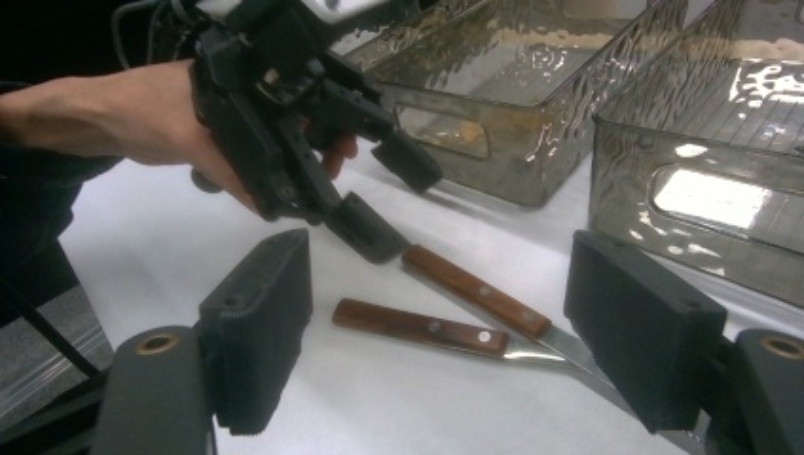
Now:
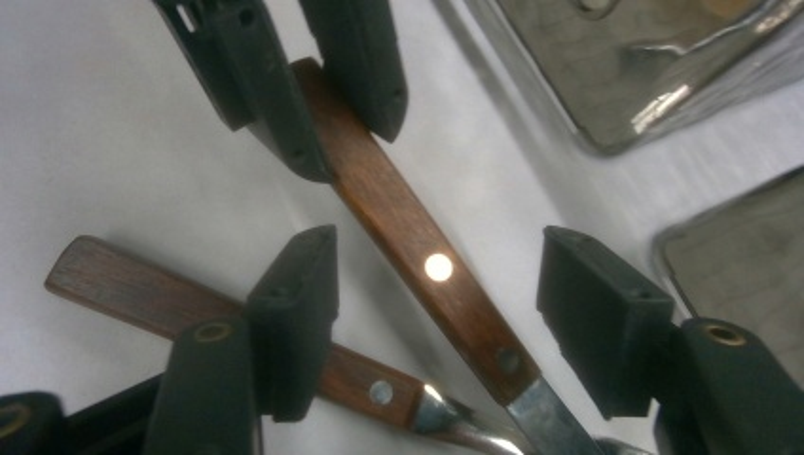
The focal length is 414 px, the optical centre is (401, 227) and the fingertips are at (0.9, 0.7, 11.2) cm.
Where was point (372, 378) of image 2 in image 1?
[478, 331]
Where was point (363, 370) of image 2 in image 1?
[471, 332]
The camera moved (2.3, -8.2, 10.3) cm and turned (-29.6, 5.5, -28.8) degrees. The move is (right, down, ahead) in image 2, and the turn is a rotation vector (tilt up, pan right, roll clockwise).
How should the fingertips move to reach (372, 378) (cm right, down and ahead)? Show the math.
In image 1: (478, 331)
Lens distortion: small
Without the rotation = (478, 331) rotated by (29.6, -5.5, 28.8) degrees = (433, 135)
Parallax in y = 135 - 378 = -243 px
Pixels from centre = 135 - 227 = -92 px
Depth = (focal length * move down - pixels from centre * move ahead) / parallax = (414 * (-8.2) - (-92) * 10.3) / (-243) = (-3394.8 - (-947.6)) / (-243) = -2447.2 / (-243) = 10.1 cm
Right of the camera = (x - centre x) * depth / focal length = (372 - 401) * 10.1 / 414 = -0.7 cm
Down from the camera = (y - centre y) * depth / focal length = (378 - 227) * 10.1 / 414 = 3.7 cm
Offset = (right, down, depth) - fingertips = (-0.7, 3.7, 10.1) - (0.9, 0.7, 11.2) = (-1.6, 3.0, -1.1) cm
Between the fingers? no
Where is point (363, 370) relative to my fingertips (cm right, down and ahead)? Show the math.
In image 1: (471, 332)
Lens distortion: small
Without the rotation = (471, 332) rotated by (29.6, -5.5, 28.8) degrees = (426, 133)
Parallax in y = 133 - 370 = -237 px
Pixels from centre = 133 - 227 = -94 px
Depth = (focal length * move down - pixels from centre * move ahead) / parallax = (414 * (-8.2) - (-94) * 10.3) / (-237) = (-3394.8 - (-968.2)) / (-237) = -2426.6 / (-237) = 10.2 cm
Right of the camera = (x - centre x) * depth / focal length = (363 - 401) * 10.2 / 414 = -0.9 cm
Down from the camera = (y - centre y) * depth / focal length = (370 - 227) * 10.2 / 414 = 3.5 cm
Offset = (right, down, depth) - fingertips = (-0.9, 3.5, 10.2) - (0.9, 0.7, 11.2) = (-1.8, 2.8, -1.0) cm
Between the fingers? no
